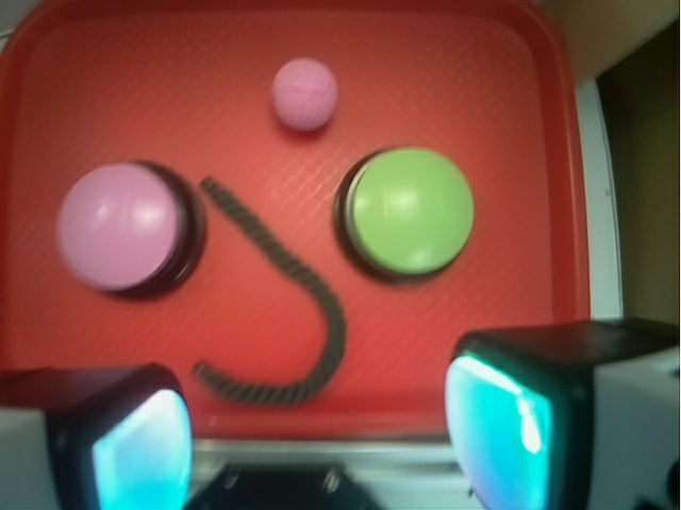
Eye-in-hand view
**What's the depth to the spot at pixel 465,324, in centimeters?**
24.1 cm

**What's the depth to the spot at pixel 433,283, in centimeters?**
24.4 cm

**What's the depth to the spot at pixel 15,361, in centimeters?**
22.9 cm

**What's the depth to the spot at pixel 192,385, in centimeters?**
23.3 cm

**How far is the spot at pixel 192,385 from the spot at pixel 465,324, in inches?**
7.5 in

